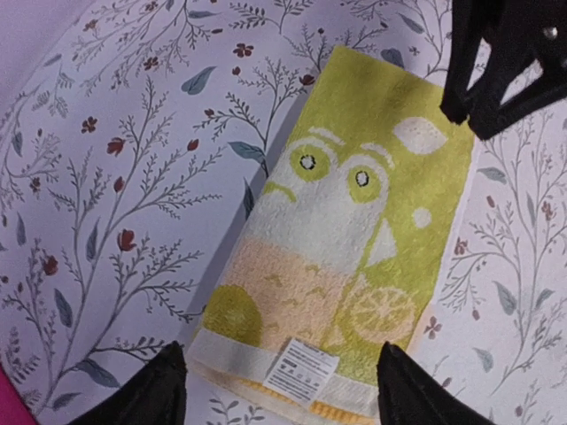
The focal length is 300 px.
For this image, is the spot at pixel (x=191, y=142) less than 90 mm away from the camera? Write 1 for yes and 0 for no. 0
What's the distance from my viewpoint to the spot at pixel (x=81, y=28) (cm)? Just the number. 24.4
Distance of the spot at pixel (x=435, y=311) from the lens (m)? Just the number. 0.170
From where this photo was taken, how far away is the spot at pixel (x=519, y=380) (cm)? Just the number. 15.2
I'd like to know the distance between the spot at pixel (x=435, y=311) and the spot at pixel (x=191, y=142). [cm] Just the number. 20.0
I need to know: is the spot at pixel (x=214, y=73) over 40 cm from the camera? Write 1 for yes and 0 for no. 0
